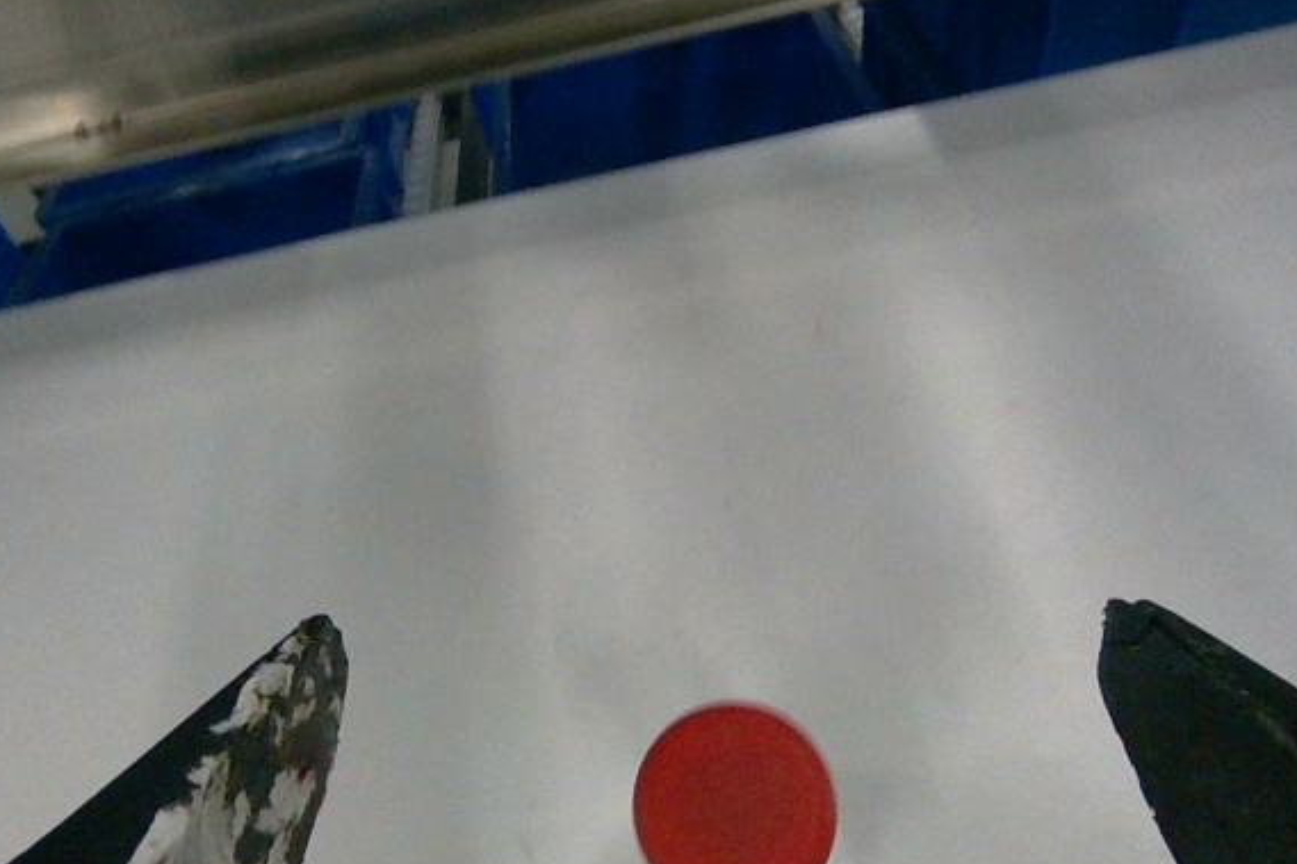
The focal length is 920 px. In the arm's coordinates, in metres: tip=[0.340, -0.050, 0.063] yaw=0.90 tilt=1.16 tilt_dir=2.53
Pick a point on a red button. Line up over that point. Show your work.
Red button: at (735, 808)
Where the gripper would land: (772, 823)
Error right in the picture ≈ -0.006 m
Error up in the picture ≈ 0.003 m
Picture right, in the arm's axes = (cos(yaw), sin(yaw)) = (cos(0.90), sin(0.90)) = (0.622, 0.783)
Picture up, in the arm's axes = (-sin(yaw), cos(yaw)) = (-0.783, 0.622)
Move = error right × picture right + error up × picture up = -0.006 × (0.622, 0.783) + 0.003 × (-0.783, 0.622) = (-0.006, -0.003) m
Target = tip + move = (0.340, -0.050) + (-0.006, -0.003) = (0.334, -0.053) m
Length of the move = √((-0.006)² + (-0.003)²) = 0.007 m
Lined up already (within 0.02 m)? 0.007 < 0.02, so yes
